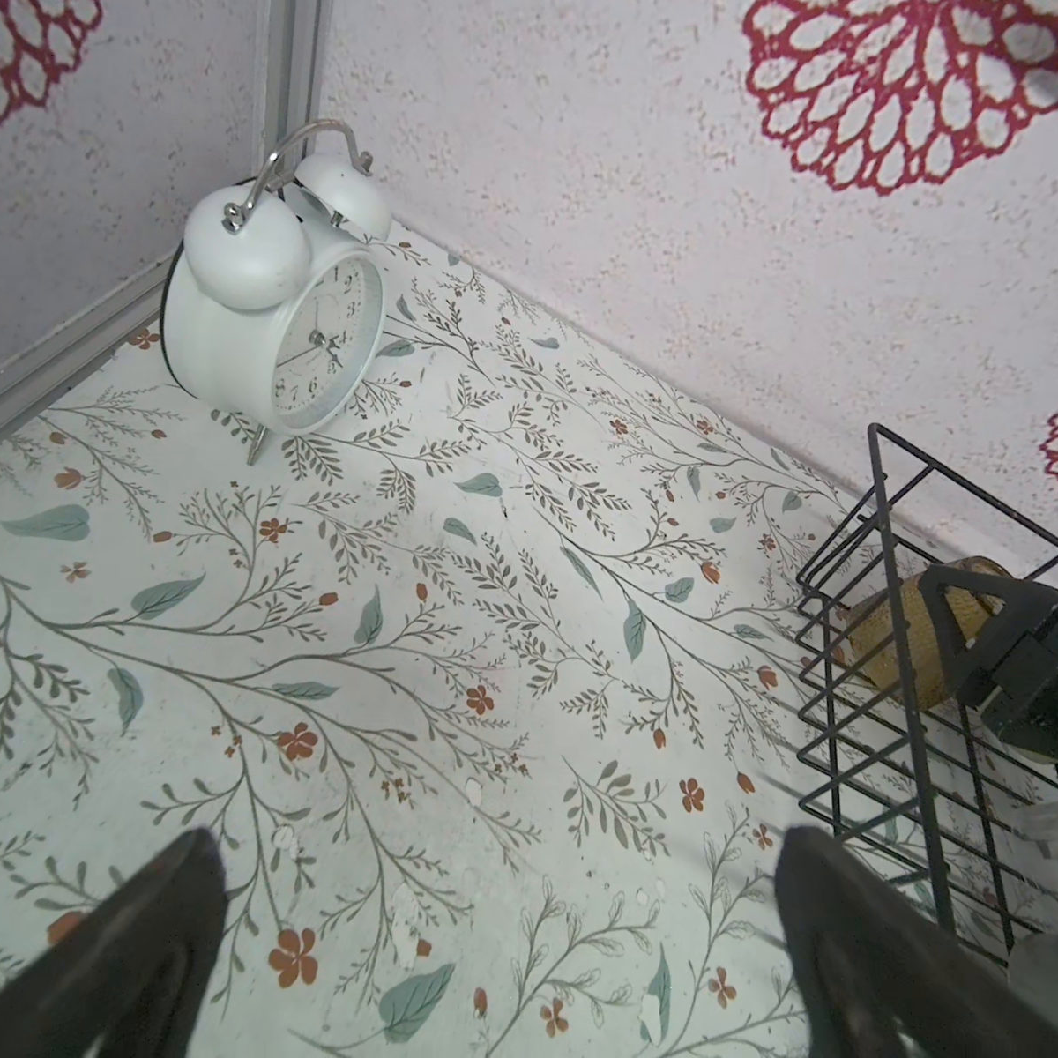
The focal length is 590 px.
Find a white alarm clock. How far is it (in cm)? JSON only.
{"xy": [273, 284], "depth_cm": 24.3}
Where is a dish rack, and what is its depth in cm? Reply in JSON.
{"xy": [956, 773], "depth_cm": 38.7}
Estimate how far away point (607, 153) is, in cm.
44.3
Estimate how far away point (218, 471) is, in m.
0.314
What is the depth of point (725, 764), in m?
0.330
